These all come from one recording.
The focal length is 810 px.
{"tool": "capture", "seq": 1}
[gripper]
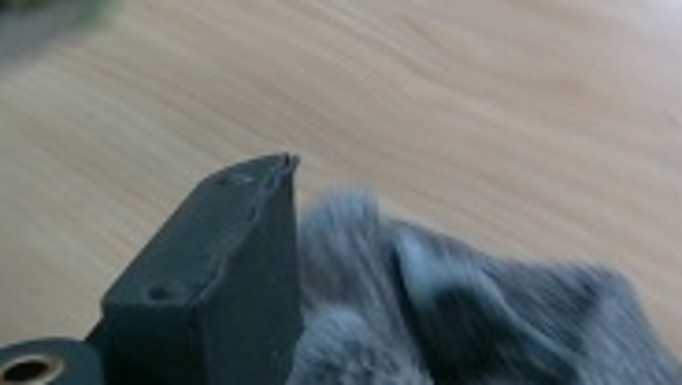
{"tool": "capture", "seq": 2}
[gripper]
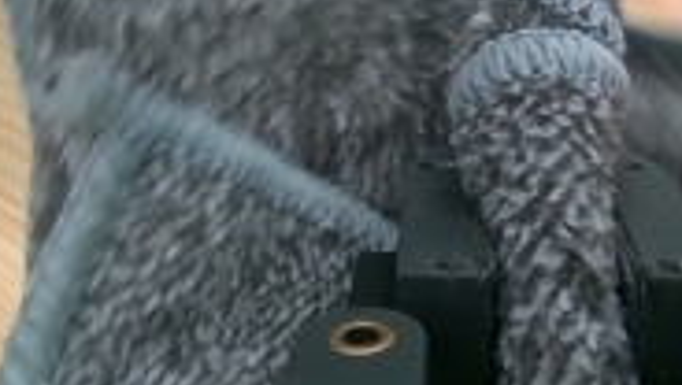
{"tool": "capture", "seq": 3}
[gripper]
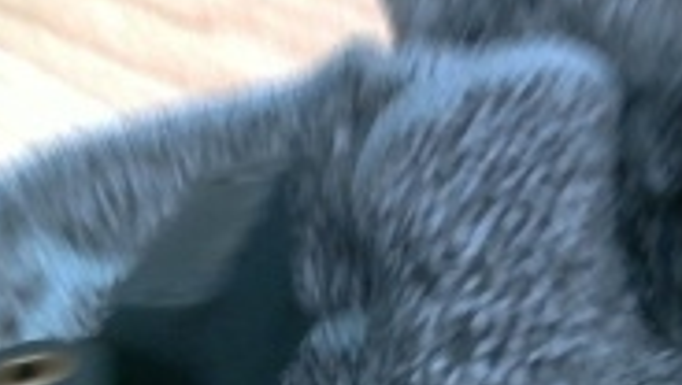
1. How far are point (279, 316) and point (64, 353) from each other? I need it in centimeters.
~2.8 cm
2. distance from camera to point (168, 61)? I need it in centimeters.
~17.6 cm
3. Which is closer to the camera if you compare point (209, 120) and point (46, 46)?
point (209, 120)
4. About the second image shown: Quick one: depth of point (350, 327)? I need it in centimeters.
~7.2 cm
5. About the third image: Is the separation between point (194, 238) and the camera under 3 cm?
nope
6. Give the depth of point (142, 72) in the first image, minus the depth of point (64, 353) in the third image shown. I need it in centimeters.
29.5 cm
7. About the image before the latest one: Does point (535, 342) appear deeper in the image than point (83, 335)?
nope
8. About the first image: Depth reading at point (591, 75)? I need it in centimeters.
~31.1 cm
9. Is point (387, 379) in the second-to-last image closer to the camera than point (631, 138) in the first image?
yep
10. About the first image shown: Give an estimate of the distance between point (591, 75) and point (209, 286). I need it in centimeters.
~26.9 cm
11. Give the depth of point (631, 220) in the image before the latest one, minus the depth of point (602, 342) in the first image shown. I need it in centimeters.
-9.6 cm
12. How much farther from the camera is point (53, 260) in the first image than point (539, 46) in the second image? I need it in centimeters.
18.6 cm
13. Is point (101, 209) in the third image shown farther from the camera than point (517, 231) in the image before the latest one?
yep
